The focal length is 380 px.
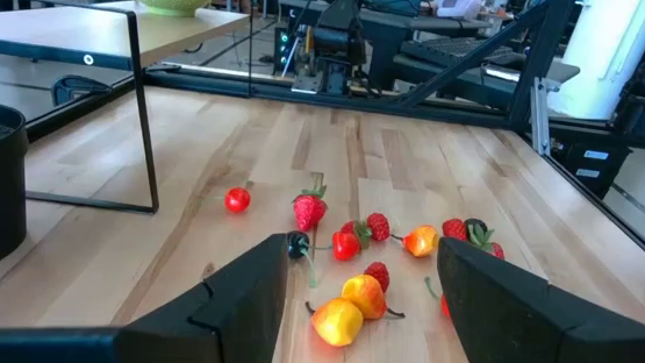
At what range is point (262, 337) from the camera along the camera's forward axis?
0.264 feet

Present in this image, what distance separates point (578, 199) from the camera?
0.512 metres

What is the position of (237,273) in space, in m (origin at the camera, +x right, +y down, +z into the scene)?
(-0.018, 0.019, 0.079)

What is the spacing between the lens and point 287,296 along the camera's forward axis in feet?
0.997

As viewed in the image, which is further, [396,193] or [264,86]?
[264,86]

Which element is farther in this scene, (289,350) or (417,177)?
(417,177)

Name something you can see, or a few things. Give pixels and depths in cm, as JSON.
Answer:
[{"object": "fruits", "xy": [350, 304], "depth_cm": 26.8}]

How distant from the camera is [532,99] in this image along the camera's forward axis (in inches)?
27.94

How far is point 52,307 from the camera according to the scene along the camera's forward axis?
0.270 metres

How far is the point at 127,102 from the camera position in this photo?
60.7 centimetres

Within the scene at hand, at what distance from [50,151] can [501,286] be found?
52.8 centimetres

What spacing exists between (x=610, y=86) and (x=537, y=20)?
0.406 m

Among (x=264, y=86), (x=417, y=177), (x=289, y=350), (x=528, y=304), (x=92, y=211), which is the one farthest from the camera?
(x=264, y=86)

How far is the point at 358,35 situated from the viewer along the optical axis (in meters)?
0.689

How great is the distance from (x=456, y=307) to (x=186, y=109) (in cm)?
60.0

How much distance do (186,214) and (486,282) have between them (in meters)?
0.350

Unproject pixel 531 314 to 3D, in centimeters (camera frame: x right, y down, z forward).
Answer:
(3.6, 2.3, 6.4)

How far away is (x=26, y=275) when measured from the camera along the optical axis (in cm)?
29.2
